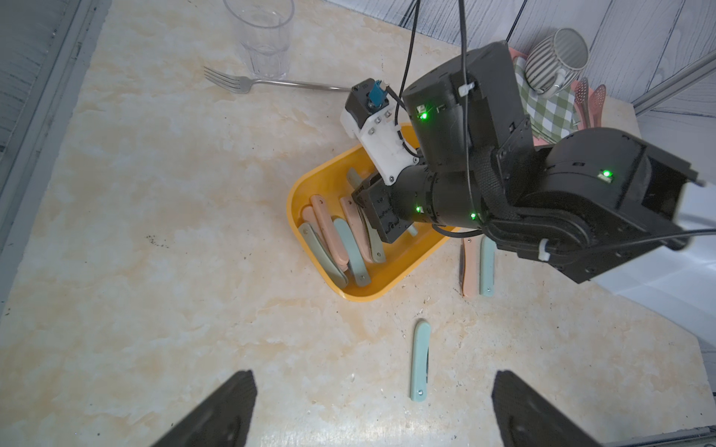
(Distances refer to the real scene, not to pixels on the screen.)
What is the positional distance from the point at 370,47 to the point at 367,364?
19.70 inches

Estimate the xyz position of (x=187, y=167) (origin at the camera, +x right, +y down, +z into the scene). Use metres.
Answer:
(-0.228, -0.078, 0.322)

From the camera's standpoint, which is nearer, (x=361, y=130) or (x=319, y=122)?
(x=361, y=130)

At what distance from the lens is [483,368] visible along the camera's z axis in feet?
1.214

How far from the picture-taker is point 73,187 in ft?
0.932

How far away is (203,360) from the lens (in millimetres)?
279

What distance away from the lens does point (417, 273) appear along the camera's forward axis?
377mm

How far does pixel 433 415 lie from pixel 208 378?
28.1cm

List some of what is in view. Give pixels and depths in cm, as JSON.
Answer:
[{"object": "marbled bench", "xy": [155, 194], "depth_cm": 30.5}, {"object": "yellow-orange storage box", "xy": [387, 284], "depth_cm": 29.1}]

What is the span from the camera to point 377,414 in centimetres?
31.4

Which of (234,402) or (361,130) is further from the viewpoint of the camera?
(361,130)

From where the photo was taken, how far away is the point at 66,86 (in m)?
0.306

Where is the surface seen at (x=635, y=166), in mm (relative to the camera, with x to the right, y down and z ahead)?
(147, -34, 135)

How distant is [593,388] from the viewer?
1.376ft

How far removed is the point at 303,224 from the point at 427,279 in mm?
198

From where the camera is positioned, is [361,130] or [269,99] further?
[269,99]

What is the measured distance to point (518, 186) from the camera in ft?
0.572

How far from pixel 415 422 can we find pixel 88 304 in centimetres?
39.5
